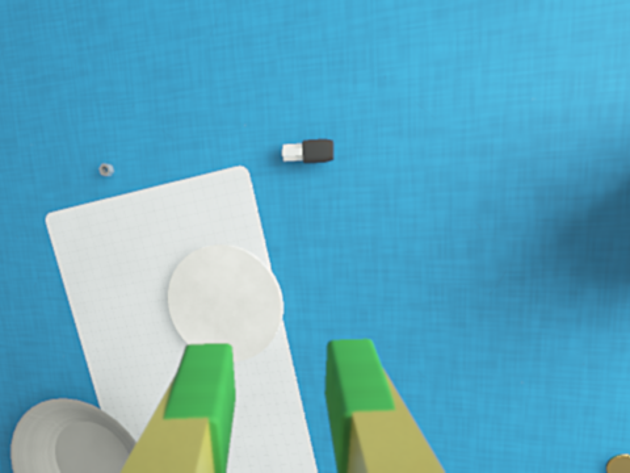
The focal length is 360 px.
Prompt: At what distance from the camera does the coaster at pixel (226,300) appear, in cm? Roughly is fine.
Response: 31 centimetres

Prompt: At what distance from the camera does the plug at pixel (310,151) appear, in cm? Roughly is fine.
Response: 27 centimetres

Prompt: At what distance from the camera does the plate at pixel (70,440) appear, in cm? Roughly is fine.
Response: 36 centimetres

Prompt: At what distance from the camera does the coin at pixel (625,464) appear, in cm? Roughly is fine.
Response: 28 centimetres

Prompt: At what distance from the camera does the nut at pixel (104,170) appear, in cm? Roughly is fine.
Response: 31 centimetres

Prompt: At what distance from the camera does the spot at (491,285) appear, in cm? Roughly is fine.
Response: 28 centimetres

